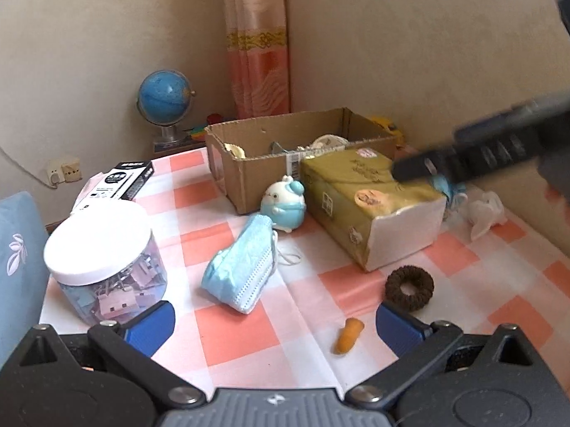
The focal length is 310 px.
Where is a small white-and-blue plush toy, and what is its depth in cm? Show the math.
Position in the image: (284, 205)
Endpoints: (269, 186), (302, 222)
Size in pixels = sqrt((302 - 269)^2 + (222 - 186)^2) = 49 px
Actual size ≈ 4.9 cm
Depth = focal length * actual size / size in pixels = 310 * 4.9 / 49 = 31.0 cm
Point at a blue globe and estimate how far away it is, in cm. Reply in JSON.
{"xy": [165, 97], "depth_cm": 96.8}
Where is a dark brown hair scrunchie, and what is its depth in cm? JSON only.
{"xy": [410, 287], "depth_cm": 24.9}
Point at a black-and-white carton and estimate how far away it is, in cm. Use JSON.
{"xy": [125, 180], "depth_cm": 40.7}
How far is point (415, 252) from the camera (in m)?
0.286
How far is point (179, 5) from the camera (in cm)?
94.5
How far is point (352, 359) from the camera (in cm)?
20.0
